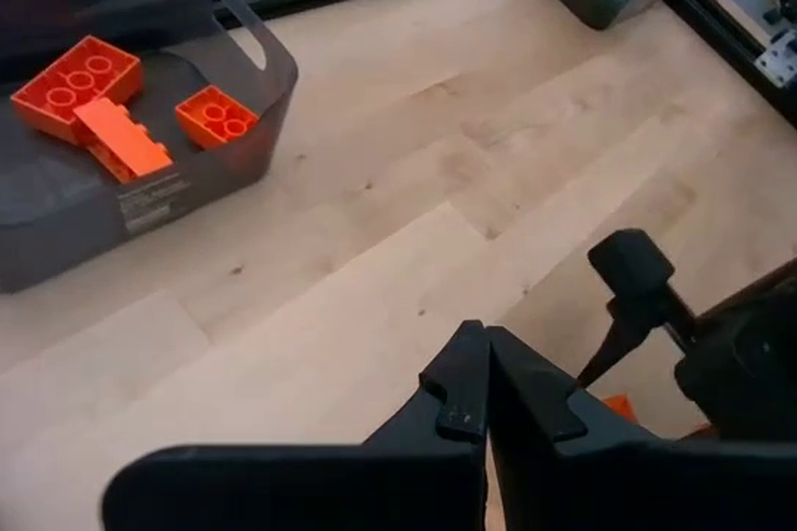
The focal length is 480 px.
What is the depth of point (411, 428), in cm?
6.2
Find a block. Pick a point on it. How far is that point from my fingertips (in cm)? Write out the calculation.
Where the fingertips would meet: at (484, 354), depth ≈ 11.0 cm
Block: at (96, 73), depth ≈ 28.8 cm
Forward = object depth − fingertip depth = 28.8 − 11.0 = 17.8 cm
Right of the fingertips ≈ -21.9 cm
Down from the fingertips ≈ -14.0 cm
Distance = √(forward² + right² + down²) = √(17.8² + (-21.9)² + (-14.0)²) = 31.5 cm
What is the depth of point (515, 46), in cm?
49.6
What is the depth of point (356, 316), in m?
0.305
